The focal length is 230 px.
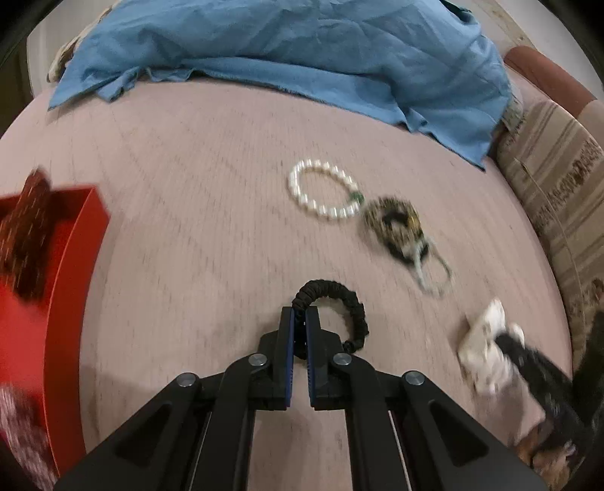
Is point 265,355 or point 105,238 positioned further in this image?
point 105,238

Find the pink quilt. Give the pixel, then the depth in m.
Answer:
(189, 189), 0.167 m

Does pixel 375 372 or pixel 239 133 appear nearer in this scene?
pixel 375 372

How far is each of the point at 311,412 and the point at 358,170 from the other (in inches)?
8.84

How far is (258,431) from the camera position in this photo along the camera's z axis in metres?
0.100

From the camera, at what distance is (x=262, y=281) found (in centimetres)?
14.7

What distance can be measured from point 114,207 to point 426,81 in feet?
1.705

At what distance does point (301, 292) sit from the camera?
0.434 feet

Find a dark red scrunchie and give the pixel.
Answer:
(26, 227)

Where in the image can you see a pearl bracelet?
(321,189)

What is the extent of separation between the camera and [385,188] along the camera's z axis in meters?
0.232

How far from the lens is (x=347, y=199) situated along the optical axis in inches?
8.13

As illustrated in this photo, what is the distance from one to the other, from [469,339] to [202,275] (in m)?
0.213

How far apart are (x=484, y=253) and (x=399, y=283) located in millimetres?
170

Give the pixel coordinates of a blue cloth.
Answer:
(302,49)

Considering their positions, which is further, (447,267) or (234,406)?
(447,267)

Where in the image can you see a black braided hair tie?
(340, 302)

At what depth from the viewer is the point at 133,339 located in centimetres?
10.5

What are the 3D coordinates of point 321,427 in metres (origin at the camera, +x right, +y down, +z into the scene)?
(0.013, 0.103, 0.109)

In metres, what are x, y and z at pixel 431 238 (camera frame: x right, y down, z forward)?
(0.137, -0.015, 0.214)

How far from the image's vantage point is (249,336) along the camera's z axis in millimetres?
128

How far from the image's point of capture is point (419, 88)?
1.058 feet

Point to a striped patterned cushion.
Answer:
(559, 181)
